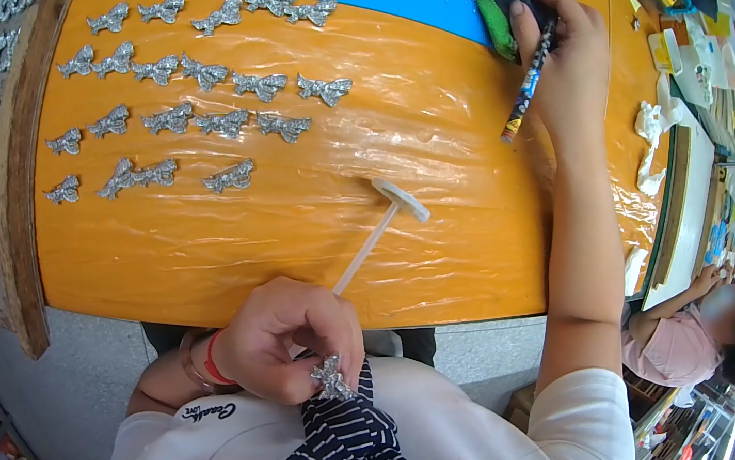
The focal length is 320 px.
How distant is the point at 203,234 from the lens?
0.18 meters

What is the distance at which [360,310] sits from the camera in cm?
23.0

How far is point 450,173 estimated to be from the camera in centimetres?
22.2

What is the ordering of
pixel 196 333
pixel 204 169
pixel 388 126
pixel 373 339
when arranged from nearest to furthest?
pixel 204 169, pixel 388 126, pixel 196 333, pixel 373 339

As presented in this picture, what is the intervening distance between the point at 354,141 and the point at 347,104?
0.079ft

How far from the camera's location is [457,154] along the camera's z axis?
0.22 metres

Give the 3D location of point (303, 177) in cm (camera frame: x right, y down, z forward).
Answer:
(-4.0, -3.3, 19.2)

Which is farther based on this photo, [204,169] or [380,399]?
[380,399]

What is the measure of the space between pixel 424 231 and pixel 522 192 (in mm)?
98

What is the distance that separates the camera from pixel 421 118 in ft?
0.67

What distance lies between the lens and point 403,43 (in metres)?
0.19

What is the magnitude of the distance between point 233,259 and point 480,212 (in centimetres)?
18.5

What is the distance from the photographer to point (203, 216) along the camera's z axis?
17.8cm

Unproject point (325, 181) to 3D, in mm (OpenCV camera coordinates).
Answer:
(-27, -30, 197)

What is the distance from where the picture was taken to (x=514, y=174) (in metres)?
0.24

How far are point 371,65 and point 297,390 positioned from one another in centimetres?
19.0

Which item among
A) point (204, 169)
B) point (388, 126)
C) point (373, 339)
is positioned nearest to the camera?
point (204, 169)

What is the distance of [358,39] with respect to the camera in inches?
6.97

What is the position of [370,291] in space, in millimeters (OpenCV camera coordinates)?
(2, 44, 229)

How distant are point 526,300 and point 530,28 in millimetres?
246

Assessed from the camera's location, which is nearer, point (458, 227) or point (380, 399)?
point (380, 399)

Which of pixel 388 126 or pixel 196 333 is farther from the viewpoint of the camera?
pixel 196 333

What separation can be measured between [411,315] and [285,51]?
0.21 metres
